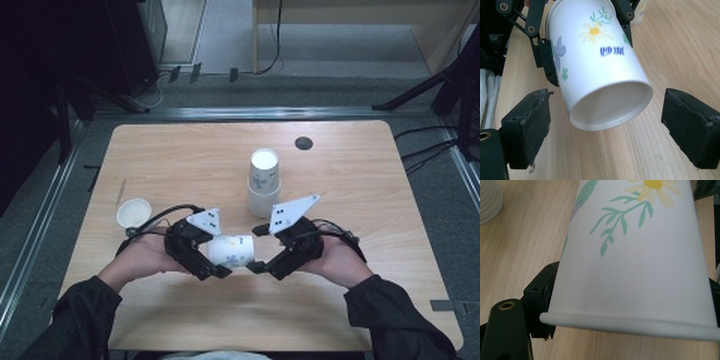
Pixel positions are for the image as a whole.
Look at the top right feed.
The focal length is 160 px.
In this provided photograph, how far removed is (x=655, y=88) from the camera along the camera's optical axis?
0.790 feet

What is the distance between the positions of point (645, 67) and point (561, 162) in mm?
184

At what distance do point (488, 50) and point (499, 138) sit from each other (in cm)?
31.7

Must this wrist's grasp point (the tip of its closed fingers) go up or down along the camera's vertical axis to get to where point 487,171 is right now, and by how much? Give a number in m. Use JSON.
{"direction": "down", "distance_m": 0.018}

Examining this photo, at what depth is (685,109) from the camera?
78 millimetres

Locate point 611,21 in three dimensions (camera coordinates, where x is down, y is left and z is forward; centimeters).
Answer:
(-4.8, -0.8, 11.4)

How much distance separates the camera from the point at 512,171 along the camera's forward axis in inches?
7.46

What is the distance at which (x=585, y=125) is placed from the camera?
11.9 cm

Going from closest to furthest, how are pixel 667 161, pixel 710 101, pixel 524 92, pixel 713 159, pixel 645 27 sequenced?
1. pixel 713 159
2. pixel 667 161
3. pixel 710 101
4. pixel 524 92
5. pixel 645 27

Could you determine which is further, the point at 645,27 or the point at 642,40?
the point at 645,27

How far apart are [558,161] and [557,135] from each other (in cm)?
3.3

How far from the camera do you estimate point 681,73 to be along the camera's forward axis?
0.254 meters

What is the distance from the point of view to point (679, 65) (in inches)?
10.31

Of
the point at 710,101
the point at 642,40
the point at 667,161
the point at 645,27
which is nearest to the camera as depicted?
the point at 667,161

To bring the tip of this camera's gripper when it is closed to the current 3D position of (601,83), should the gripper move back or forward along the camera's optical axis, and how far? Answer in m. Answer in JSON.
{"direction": "back", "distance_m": 0.022}

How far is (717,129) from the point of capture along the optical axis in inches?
2.58

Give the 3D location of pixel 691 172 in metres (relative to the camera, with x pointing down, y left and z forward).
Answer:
(0.089, -0.098, 0.179)

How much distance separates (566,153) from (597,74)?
141 millimetres

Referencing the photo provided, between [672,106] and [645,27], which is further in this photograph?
[645,27]

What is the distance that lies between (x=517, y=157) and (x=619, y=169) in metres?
0.145

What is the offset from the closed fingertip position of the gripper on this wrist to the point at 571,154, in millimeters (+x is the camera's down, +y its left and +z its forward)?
(72, 38, 84)

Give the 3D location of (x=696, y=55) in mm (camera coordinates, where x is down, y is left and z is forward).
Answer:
(-56, -157, 271)

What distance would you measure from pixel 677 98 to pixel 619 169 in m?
0.133

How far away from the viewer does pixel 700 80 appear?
0.244 metres

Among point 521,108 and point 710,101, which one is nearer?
point 521,108

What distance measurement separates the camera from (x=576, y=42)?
0.343 feet

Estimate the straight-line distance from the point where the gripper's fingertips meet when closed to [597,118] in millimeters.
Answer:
18
